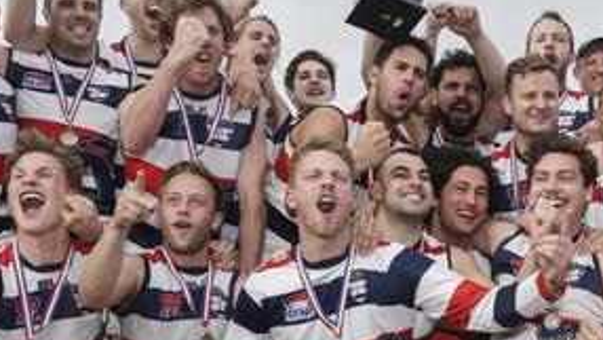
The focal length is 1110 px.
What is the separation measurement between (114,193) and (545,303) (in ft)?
7.82

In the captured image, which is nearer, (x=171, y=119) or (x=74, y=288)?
(x=74, y=288)

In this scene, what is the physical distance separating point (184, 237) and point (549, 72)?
2043 mm

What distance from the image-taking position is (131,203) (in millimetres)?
4034

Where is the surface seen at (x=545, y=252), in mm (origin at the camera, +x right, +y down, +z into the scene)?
(822, 277, 3729)

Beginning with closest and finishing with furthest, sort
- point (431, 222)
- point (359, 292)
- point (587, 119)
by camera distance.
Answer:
1. point (359, 292)
2. point (431, 222)
3. point (587, 119)

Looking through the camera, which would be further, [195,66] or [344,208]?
[195,66]

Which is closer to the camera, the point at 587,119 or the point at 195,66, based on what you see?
the point at 195,66

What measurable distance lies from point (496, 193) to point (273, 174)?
3.77ft

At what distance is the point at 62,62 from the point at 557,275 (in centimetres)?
285

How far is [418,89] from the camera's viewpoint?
18.9 feet

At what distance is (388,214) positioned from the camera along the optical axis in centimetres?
466

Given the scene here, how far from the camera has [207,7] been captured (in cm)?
526

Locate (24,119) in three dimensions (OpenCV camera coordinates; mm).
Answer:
(-1318, -241, 5372)

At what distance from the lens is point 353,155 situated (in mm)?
4928

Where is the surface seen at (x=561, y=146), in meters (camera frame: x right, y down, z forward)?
(1.10, -0.10, 4.66)

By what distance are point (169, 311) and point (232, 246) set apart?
50 centimetres

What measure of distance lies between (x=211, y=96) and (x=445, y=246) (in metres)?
1.44

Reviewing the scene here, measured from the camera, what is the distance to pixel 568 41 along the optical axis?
260 inches

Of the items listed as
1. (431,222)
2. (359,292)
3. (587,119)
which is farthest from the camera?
(587,119)

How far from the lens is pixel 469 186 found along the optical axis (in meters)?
4.87

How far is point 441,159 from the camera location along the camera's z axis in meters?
5.07

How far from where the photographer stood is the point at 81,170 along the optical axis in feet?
15.7
